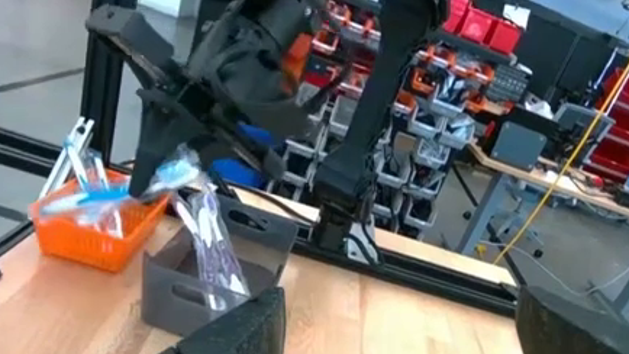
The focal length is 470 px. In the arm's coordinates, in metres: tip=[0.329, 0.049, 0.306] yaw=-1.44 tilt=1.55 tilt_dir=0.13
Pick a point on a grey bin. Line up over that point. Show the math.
Grey bin: pixel (176, 311)
Where the gripper would land: below the picture
Gap right in the picture ≈ -0.125 m
Gap up in the picture ≈ 0.319 m
Picture right, in the arm's axes = (cos(yaw), sin(yaw)) = (cos(-1.44), sin(-1.44)) = (0.130, -0.991)
Picture up, in the arm's axes = (-sin(yaw), cos(yaw)) = (0.991, 0.130)
Move = gap right * picture right + gap up * picture up = -0.125 * (0.130, -0.991) + 0.319 * (0.991, 0.130) = (0.300, 0.165) m
Target = tip + move = (0.329, 0.049) + (0.300, 0.165) = (0.629, 0.214) m
Distance to move = sqrt(0.300^2 + 0.165^2) = 0.342 m
Already lined up (within 0.02 m)? 0.342 >= 0.02, so no
